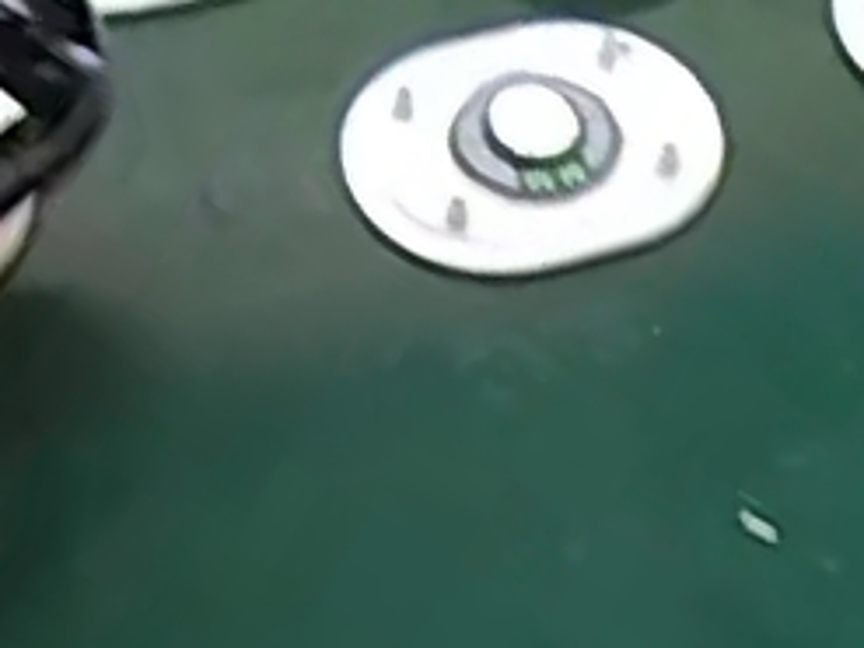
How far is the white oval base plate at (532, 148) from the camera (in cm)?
47.3
